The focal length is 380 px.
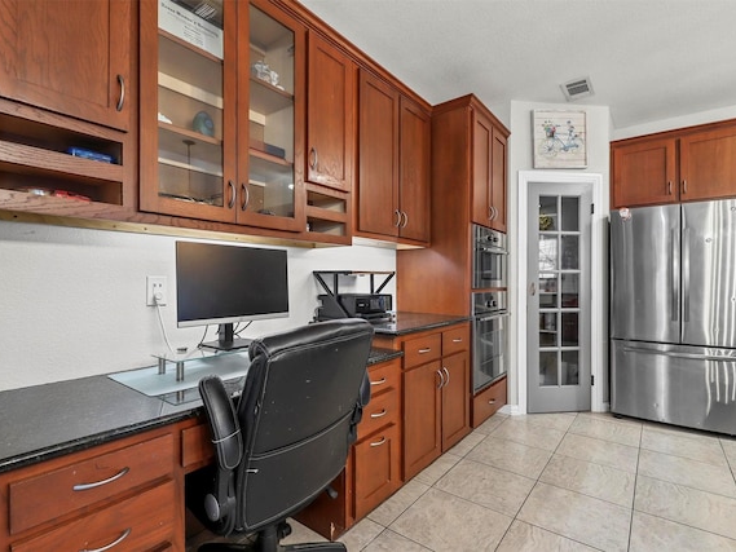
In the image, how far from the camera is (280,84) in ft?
5.99

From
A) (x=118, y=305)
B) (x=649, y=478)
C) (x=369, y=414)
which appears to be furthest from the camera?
(x=649, y=478)

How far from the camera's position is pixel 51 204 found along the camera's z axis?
1.10 metres

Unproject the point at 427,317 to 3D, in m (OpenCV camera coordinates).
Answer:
(0.42, 0.30, 2.74)

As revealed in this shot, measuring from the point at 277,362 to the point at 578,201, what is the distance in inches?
130

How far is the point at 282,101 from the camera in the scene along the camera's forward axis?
183 cm

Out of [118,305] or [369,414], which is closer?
[118,305]

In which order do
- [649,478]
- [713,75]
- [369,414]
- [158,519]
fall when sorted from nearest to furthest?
1. [158,519]
2. [369,414]
3. [649,478]
4. [713,75]

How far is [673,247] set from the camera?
3.02 metres

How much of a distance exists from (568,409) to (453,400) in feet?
4.74

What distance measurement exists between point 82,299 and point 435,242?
7.42ft

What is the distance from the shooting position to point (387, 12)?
2076 millimetres

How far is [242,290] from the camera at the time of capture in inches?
67.3

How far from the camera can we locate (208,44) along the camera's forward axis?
152cm

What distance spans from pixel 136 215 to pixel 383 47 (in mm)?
1875

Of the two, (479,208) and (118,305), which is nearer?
(118,305)

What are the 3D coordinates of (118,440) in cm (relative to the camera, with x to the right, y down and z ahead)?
(-62, 41, 93)

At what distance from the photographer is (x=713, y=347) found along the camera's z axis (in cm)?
290

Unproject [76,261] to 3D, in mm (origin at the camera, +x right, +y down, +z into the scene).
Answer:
(-1092, -53, 1393)

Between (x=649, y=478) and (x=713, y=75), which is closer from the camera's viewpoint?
(x=649, y=478)

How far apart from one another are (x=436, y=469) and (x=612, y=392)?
1884 millimetres

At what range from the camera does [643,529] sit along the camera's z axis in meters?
1.82

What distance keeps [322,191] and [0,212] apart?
1.27 m
